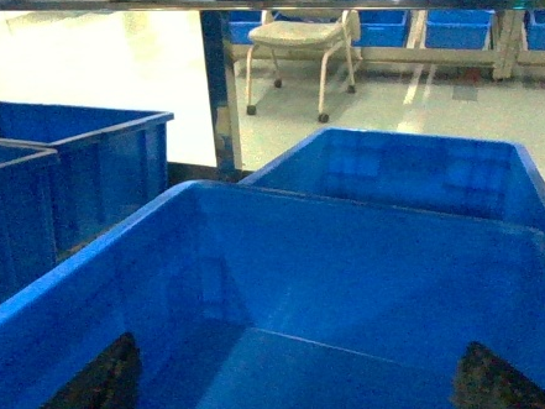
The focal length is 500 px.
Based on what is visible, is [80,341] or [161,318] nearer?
[80,341]

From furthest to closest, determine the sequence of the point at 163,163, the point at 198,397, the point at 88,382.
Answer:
the point at 163,163
the point at 198,397
the point at 88,382

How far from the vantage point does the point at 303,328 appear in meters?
0.504

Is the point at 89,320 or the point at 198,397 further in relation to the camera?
the point at 198,397

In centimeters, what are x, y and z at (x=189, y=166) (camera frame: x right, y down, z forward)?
(-16.9, -7.7, 101.1)

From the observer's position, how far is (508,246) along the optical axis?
407 mm

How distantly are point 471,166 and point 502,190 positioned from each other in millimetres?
63

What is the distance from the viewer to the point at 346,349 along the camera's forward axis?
0.494 m

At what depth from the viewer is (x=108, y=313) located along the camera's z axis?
1.205 feet

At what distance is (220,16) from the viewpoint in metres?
0.817

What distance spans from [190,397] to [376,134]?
565 millimetres

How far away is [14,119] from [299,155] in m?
0.708

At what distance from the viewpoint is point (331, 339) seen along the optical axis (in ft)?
1.627

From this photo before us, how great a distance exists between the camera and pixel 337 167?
877 mm

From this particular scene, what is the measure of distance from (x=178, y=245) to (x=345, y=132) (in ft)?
1.580

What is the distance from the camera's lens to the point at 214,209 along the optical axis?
0.484 m

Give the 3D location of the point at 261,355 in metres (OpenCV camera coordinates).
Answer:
(-0.011, 0.152, 0.486)

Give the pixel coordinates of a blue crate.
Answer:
(344, 302)
